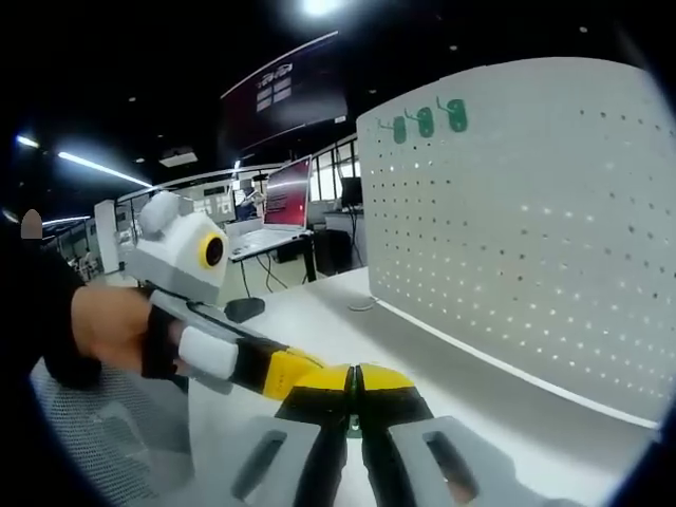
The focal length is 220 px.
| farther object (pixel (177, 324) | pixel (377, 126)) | pixel (377, 126) |
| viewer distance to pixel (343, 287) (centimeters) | 54 |
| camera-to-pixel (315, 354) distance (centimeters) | 31 |
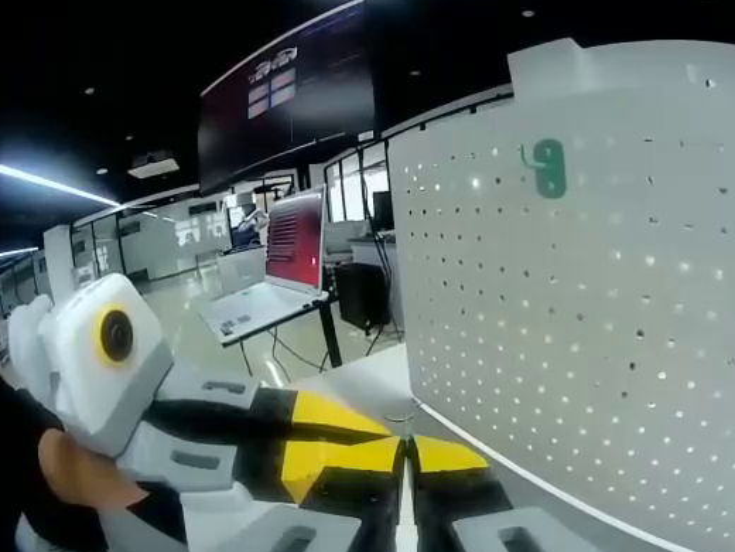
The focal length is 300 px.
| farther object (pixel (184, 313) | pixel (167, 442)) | pixel (184, 313) |
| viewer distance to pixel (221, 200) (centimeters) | 535 |
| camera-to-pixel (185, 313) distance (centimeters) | 381 |
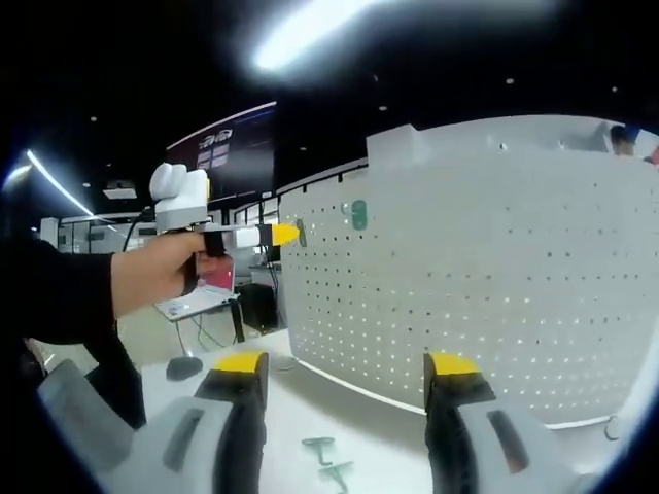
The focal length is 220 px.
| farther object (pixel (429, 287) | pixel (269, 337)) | pixel (269, 337) |
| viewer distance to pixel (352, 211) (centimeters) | 33 |
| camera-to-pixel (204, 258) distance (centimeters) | 23 |
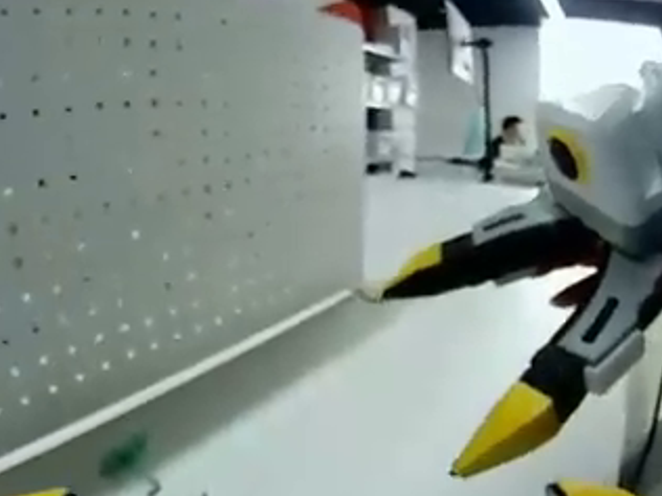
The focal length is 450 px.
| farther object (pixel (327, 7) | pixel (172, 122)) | pixel (327, 7) |
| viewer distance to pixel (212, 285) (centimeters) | 41 |
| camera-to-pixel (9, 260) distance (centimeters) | 25 |
